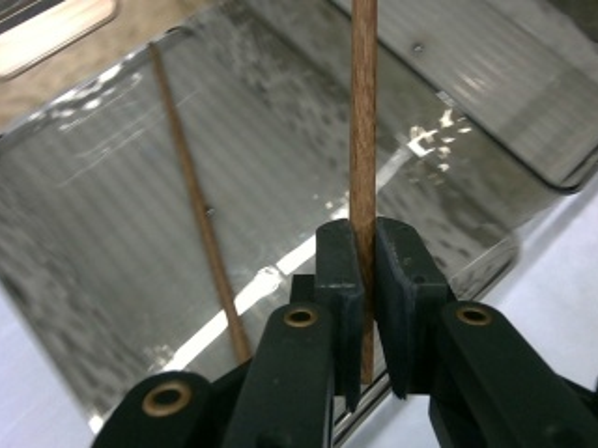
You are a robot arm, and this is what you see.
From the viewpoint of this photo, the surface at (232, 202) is 24 cm away.
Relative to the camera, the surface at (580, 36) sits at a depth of 28 cm.
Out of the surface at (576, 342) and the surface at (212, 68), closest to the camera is the surface at (576, 342).
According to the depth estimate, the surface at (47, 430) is 21 cm from the camera.
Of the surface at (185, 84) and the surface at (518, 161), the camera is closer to the surface at (518, 161).
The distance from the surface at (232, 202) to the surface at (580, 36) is 27 cm.
